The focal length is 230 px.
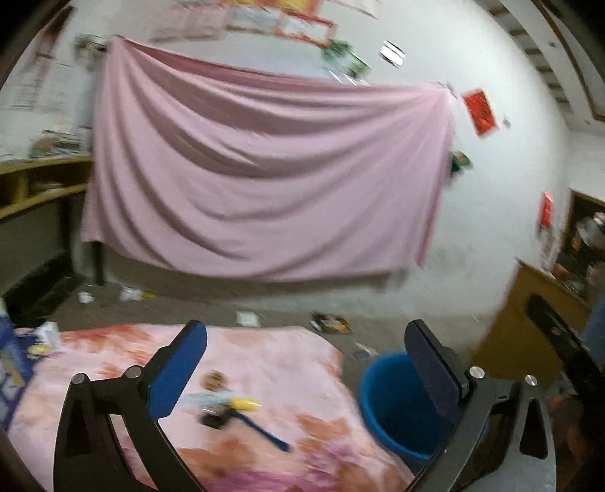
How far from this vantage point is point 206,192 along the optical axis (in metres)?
0.900

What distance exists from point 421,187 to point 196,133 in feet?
3.595

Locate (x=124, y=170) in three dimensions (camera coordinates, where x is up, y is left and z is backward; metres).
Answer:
(0.362, 0.770, -0.726)

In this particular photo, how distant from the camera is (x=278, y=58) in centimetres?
77.8

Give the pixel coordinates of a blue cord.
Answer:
[261,429]

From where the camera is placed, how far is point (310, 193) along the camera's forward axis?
100.9 cm

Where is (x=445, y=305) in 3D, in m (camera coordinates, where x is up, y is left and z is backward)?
(-0.389, -1.104, -1.533)

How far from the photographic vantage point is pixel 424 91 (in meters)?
0.916

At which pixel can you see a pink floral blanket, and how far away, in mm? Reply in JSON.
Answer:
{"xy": [272, 363], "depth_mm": 304}

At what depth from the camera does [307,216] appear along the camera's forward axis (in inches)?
40.78

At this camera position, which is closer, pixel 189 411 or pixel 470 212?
pixel 189 411

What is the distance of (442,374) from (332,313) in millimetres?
1320

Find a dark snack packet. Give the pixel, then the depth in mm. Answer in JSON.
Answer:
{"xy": [331, 323], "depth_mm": 1273}

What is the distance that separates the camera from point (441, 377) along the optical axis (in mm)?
66

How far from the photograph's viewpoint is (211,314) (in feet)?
3.594

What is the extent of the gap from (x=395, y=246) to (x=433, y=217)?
0.280 m

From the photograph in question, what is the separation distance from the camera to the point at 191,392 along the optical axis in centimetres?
22.5

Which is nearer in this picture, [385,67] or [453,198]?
[385,67]

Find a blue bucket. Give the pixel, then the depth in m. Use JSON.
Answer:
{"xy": [394, 401], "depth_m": 0.446}

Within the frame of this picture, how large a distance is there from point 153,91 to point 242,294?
1.107 metres

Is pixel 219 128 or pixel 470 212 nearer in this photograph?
pixel 219 128
